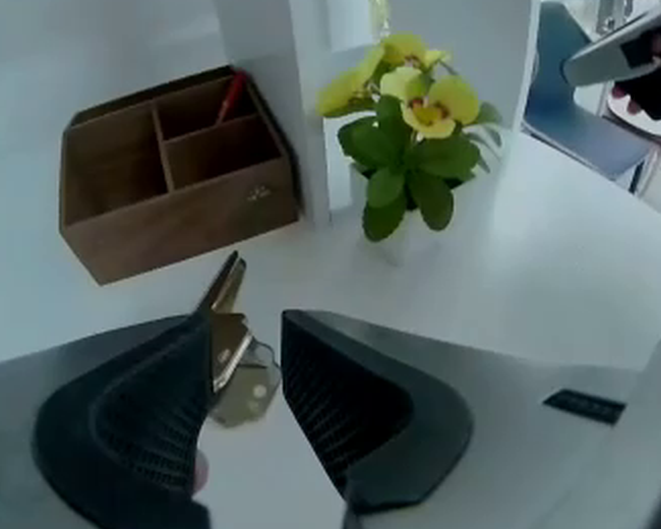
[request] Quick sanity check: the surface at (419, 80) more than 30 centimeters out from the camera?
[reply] no
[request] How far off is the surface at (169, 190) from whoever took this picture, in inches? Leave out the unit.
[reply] 7.9
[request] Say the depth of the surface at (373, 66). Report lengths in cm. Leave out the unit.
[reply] 15.9
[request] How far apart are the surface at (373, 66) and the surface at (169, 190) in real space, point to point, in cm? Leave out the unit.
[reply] 16.5
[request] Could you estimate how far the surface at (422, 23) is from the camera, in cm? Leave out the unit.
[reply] 33.9
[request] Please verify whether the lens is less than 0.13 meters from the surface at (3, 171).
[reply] no
